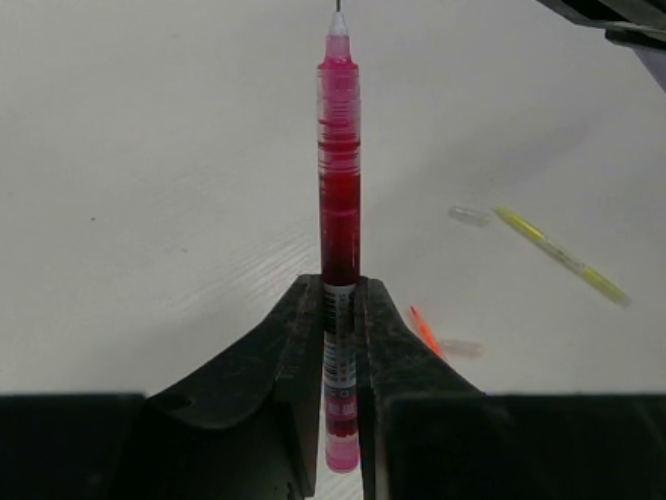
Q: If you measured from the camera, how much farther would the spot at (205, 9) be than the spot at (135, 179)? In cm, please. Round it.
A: 6
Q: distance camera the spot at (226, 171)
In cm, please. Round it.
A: 41
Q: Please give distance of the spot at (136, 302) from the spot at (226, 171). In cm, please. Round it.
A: 11
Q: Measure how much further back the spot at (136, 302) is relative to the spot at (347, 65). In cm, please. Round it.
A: 23
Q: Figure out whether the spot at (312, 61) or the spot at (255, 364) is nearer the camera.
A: spot at (255, 364)
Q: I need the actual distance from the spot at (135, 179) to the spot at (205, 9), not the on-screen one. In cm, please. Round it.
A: 15
